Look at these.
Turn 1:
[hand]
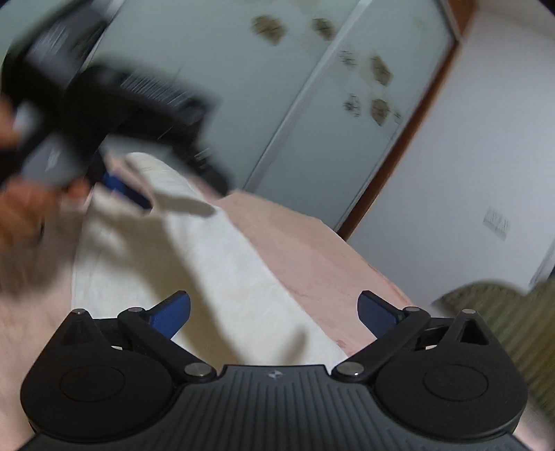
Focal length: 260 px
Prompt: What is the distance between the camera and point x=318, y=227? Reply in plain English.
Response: Somewhere near 73.7 cm.

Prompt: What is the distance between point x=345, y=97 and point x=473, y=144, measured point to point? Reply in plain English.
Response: They're about 87.7 cm apart.

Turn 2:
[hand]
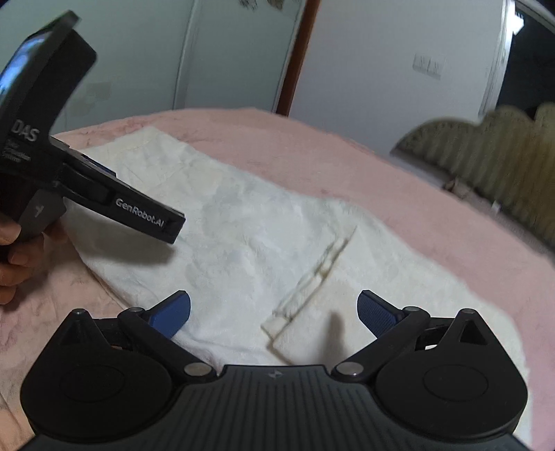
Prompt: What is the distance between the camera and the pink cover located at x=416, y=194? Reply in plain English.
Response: The depth is 55.1 cm.

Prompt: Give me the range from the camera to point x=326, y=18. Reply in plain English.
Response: About 117.9 cm from the camera.

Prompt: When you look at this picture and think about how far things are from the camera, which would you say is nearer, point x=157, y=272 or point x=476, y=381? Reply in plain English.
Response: The closer one is point x=476, y=381.

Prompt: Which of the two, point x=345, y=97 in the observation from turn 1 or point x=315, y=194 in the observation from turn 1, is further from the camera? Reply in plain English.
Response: I think point x=315, y=194 in the observation from turn 1.

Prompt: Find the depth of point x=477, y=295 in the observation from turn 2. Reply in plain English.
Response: The camera is 29.4 cm from point x=477, y=295 in the observation from turn 2.

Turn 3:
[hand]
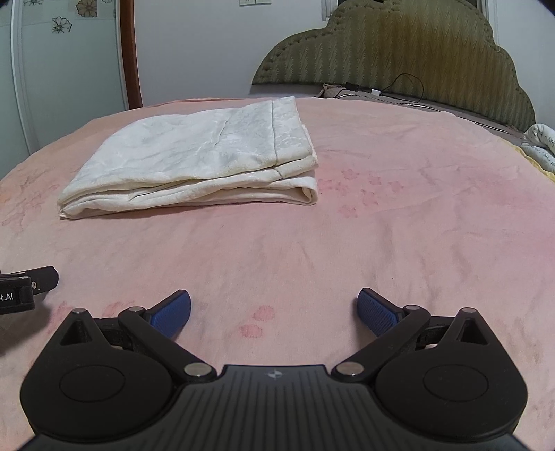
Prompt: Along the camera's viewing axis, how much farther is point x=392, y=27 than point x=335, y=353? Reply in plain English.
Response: The gap is 80.5 cm.

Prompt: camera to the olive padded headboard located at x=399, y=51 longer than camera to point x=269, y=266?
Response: yes

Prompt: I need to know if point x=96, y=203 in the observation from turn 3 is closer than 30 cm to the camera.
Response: yes

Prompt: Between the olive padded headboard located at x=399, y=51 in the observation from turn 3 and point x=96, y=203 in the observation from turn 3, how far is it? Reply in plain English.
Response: Approximately 150.1 cm.

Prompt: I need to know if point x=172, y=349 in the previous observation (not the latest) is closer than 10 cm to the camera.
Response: yes

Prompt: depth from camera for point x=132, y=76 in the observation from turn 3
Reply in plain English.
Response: Close to 116.2 cm.

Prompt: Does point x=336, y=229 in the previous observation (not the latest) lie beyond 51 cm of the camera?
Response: no

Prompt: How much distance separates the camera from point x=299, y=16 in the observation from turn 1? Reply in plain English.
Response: About 67.7 cm from the camera.

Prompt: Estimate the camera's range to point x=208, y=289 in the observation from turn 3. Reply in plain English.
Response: The depth is 16.5 cm.

